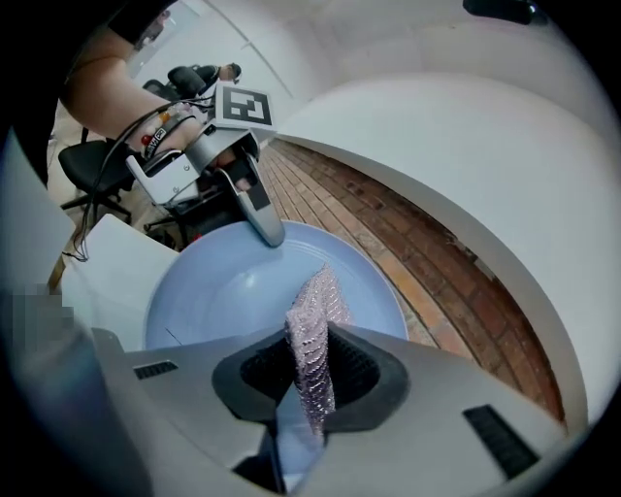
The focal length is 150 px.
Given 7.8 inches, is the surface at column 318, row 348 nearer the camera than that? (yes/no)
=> Yes
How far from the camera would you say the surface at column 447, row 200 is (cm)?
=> It's about 24.6 centimetres away.
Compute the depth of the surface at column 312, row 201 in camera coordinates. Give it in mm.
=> Its depth is about 690 millimetres.
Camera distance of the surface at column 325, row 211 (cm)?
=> That's 61.0 centimetres.
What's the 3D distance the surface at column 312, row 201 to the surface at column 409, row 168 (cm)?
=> ~45.4 centimetres
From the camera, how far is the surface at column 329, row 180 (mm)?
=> Roughly 707 millimetres.
